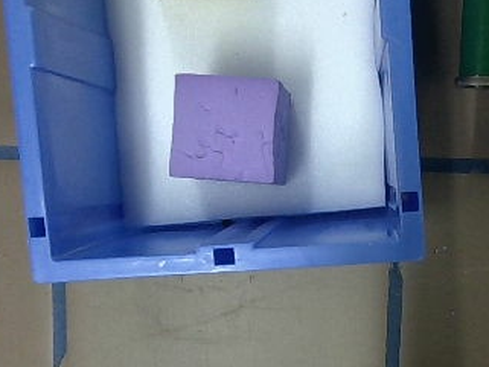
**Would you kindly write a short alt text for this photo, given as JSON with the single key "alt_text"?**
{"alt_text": "A purple block resting on a white lining inside a blue plastic bin, seen from above."}

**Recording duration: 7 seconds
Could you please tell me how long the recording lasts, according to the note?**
The recording lasts 7 seconds.

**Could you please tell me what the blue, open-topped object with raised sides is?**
A plastic bin

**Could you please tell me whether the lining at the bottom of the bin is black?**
No, the lining is white.

**Quick one: is the purple block @ [230, 127] under 100 mm wide? (yes/no)**
Yes.

